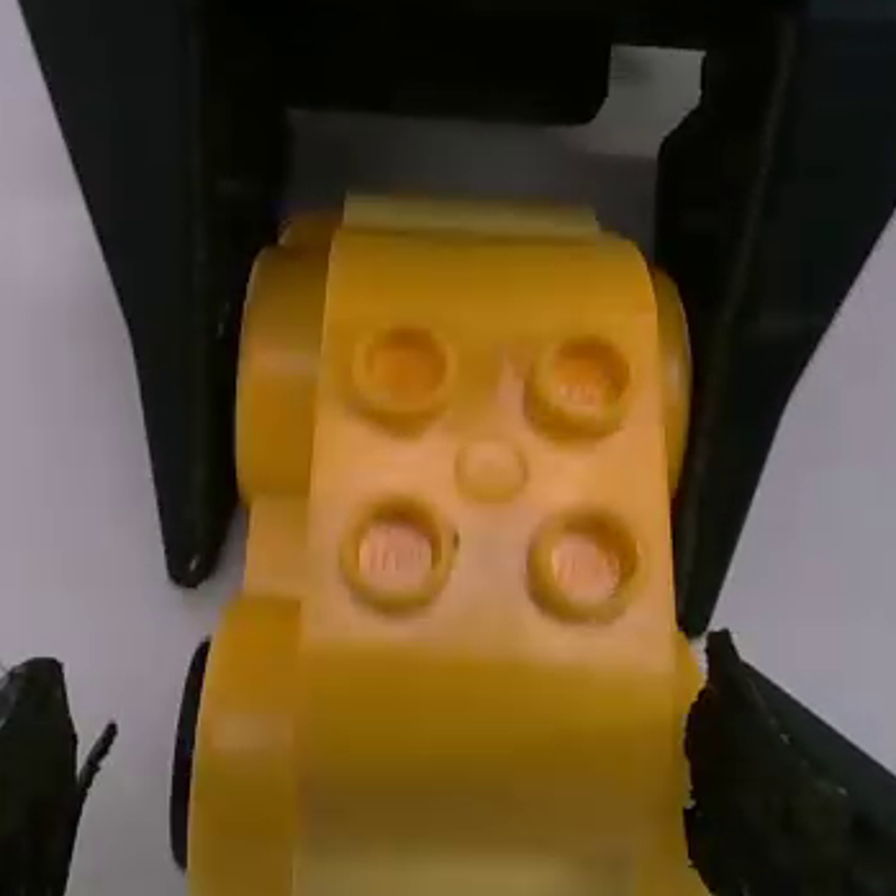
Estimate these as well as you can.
(1) how should u move the fingers to reach the studded yellow block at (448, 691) (side, height, depth)
[cm] Reply in plain English.
Solution: 0.7cm to the right, 0.3cm up and 0.1cm forward to reach the studded yellow block.
